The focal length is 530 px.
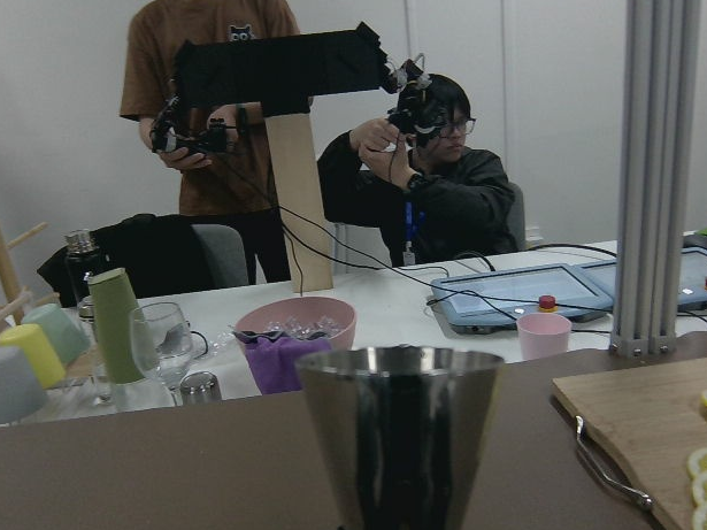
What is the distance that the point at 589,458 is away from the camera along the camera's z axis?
0.470m

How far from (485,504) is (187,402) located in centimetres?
47.4

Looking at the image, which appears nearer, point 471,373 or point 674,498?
point 471,373

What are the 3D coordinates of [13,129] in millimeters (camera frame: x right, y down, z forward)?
(-1450, -578, 2280)

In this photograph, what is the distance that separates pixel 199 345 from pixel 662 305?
2.490 feet

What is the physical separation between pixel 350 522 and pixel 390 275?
1103 mm

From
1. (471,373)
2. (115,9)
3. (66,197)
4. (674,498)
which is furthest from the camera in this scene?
(66,197)

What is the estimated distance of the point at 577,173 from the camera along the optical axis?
8.614ft

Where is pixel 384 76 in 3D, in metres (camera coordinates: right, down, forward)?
(0.066, -0.401, 1.141)

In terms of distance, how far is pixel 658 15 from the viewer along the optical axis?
1.714 feet

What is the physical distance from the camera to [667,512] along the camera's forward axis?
0.393 meters

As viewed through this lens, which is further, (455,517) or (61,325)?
(61,325)

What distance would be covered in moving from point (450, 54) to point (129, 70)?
57.18 inches

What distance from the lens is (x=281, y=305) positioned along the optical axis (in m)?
0.935

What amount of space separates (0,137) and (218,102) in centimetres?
171.0

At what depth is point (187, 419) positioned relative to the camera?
0.602 meters

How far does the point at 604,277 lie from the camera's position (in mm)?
1075

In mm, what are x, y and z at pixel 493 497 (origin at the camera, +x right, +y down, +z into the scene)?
(118, 196, 449)

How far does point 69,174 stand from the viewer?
2.375 meters

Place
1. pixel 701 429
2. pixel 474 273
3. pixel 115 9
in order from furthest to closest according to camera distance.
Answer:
pixel 115 9 > pixel 474 273 > pixel 701 429

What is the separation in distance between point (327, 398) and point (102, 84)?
248.1 centimetres

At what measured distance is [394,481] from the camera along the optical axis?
18.1 cm

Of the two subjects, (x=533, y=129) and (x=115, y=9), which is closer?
(x=115, y=9)
